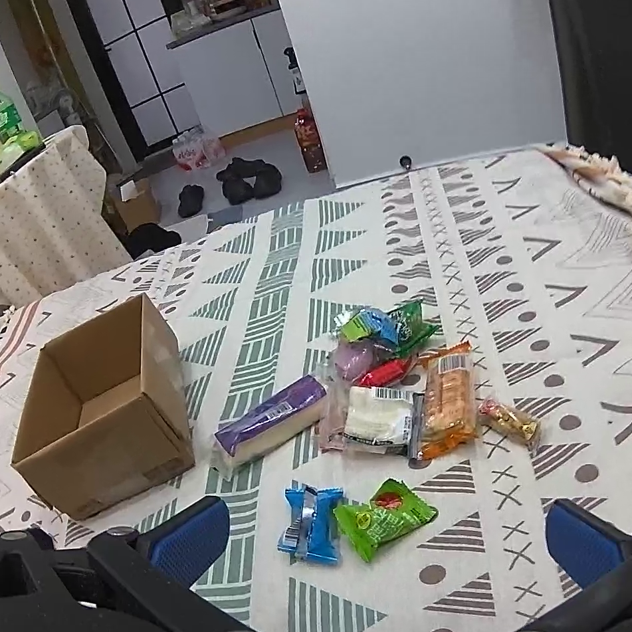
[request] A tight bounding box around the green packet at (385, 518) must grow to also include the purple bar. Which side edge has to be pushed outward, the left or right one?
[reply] Left
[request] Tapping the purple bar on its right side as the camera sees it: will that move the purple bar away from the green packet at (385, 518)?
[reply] Yes
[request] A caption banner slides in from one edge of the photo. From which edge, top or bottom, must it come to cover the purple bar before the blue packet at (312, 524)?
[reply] Top
